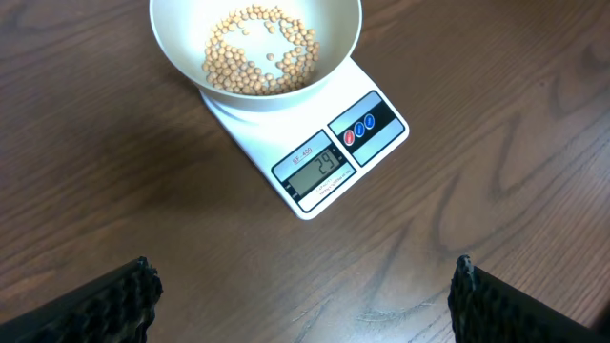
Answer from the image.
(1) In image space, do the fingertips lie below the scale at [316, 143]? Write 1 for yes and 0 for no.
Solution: 1
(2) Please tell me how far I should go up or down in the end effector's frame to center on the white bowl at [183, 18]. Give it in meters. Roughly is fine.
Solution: up 0.07m
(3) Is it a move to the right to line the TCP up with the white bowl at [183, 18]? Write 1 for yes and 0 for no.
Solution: 0
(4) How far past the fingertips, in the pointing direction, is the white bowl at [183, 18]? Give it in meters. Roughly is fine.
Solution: 0.23m
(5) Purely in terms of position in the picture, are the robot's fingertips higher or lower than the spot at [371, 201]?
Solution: lower
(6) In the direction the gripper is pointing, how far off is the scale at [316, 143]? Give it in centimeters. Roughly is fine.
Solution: 22cm
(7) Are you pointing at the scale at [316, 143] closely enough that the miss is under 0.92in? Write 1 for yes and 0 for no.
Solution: 0
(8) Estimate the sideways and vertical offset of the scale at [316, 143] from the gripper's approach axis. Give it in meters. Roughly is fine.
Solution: right 0.01m, down 0.04m
